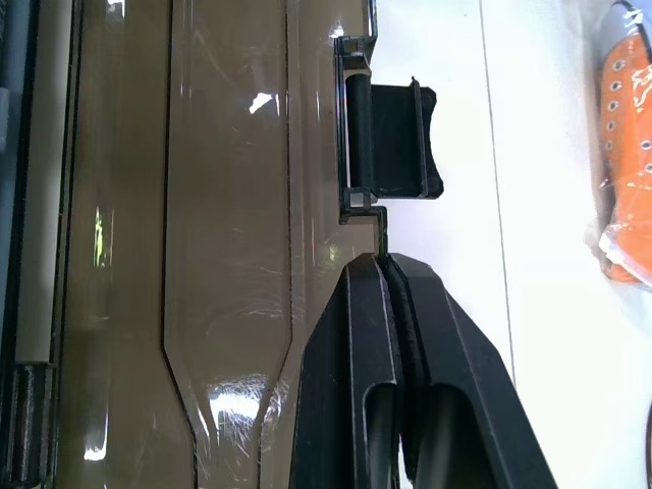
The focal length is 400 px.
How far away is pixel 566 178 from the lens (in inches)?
13.53

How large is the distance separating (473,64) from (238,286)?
0.242 metres

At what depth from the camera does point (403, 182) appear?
0.358ft

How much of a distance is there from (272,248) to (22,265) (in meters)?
0.068

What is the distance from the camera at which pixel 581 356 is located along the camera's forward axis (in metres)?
0.305

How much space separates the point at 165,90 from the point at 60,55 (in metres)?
0.030

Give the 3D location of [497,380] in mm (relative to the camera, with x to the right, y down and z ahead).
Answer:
(26, 20, 60)

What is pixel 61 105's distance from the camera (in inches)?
4.54

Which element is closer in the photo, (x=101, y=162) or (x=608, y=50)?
(x=101, y=162)

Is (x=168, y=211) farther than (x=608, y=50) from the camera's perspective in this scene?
No

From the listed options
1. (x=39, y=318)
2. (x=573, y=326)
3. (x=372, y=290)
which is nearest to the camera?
(x=372, y=290)

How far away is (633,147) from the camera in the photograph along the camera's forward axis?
0.325 meters

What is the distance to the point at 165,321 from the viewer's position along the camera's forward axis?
0.114m

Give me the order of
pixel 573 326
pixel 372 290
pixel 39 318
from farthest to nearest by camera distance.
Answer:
1. pixel 573 326
2. pixel 39 318
3. pixel 372 290

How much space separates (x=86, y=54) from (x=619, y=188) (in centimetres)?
37.8

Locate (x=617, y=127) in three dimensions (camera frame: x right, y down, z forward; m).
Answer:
(0.250, -0.098, 0.336)

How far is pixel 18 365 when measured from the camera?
0.101 m

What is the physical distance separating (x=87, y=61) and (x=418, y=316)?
0.123 m

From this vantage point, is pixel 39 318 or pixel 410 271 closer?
pixel 410 271

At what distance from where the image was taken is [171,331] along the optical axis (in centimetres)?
11.4

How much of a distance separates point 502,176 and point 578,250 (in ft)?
0.398

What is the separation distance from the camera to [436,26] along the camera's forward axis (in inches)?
9.93

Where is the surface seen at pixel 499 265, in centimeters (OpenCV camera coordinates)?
(11.2, 1.4, 25.2)
